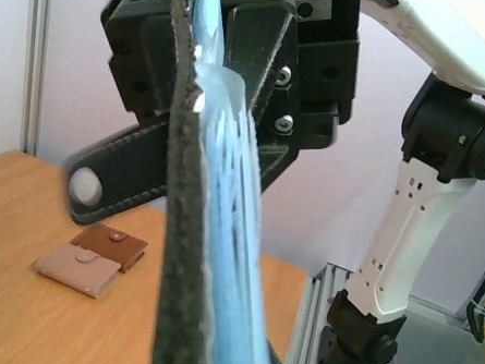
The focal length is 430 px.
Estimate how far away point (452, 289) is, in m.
0.82
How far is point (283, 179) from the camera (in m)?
0.84
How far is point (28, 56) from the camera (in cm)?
88.4
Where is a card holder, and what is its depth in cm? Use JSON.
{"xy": [73, 266], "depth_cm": 64.2}
